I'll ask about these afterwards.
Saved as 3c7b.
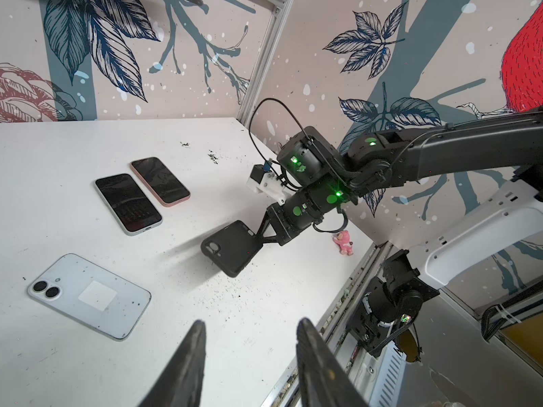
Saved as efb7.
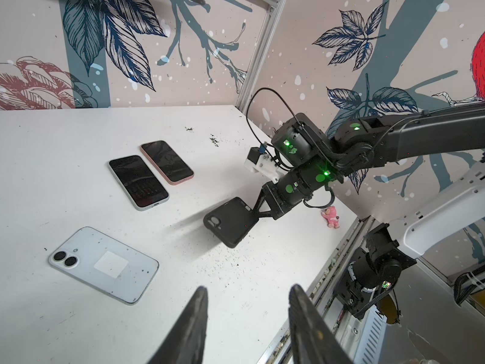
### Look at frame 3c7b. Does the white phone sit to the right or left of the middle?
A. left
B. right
A

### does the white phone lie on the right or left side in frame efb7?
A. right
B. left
B

